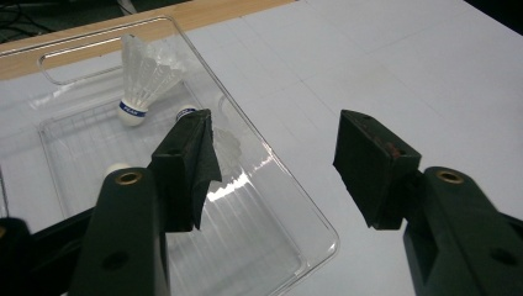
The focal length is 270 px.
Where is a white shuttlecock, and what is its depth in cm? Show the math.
Location: (153, 72)
Edge pixels: (123, 79), (176, 83)
Apparent size = sqrt((176 - 123)^2 + (83 - 79)^2) = 53 px
Physical size ≈ 4.5 cm
Depth = focal length * physical size / apparent size = 270 * 4.5 / 53 = 22.9 cm
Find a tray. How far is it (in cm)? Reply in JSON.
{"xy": [265, 239], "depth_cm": 22.5}
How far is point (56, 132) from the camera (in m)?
0.261
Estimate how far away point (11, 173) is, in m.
0.235
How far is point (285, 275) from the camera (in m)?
0.211
